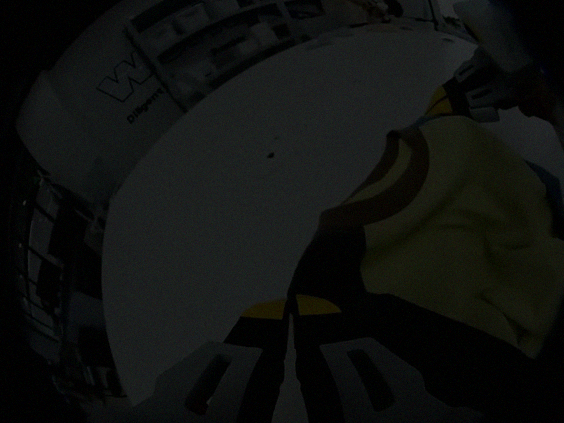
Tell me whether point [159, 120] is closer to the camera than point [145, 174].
no
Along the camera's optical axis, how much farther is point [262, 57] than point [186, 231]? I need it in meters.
1.609
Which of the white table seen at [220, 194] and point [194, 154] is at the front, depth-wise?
white table seen at [220, 194]
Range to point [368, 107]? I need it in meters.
0.219
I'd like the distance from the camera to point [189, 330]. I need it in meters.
0.147
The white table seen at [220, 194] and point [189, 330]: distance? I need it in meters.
0.169
